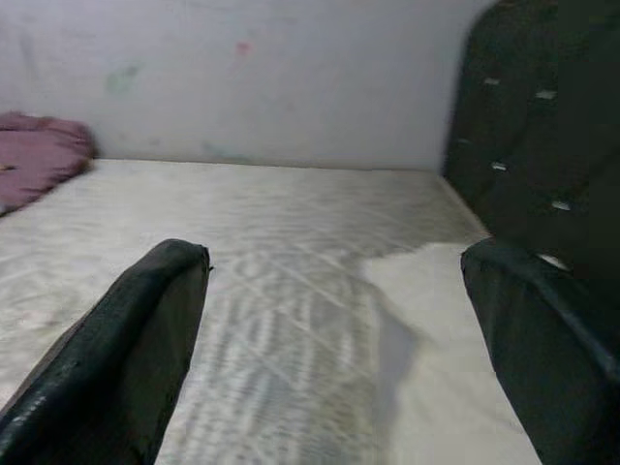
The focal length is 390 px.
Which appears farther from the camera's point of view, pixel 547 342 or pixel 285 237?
pixel 285 237

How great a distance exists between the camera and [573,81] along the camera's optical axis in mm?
680

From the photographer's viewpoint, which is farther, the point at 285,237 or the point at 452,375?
the point at 285,237

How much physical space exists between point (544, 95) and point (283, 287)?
2.051 feet

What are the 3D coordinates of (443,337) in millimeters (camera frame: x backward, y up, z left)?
(-443, -122, -148)

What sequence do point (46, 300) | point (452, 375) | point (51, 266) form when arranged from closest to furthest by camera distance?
point (452, 375) < point (46, 300) < point (51, 266)

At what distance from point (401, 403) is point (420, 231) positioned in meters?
0.61

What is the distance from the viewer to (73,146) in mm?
1296

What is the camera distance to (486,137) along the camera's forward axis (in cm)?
99.6

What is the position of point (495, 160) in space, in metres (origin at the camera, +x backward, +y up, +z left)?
(-0.942, 0.165, -0.441)

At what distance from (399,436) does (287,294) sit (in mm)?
377

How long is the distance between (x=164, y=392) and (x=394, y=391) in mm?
408

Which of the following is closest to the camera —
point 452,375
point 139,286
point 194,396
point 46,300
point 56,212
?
point 139,286

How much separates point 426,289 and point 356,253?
0.34 metres

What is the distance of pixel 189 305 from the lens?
0.09m

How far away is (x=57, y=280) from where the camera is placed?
0.75 m

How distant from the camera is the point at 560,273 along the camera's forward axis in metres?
0.08

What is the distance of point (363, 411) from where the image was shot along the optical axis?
519 mm

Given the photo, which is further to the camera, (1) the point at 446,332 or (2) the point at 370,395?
(2) the point at 370,395

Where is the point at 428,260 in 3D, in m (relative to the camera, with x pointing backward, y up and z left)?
(-0.606, -0.047, -0.180)

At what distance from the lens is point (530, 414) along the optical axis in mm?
77

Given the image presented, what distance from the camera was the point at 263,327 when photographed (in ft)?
2.14

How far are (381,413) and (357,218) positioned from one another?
57.0cm
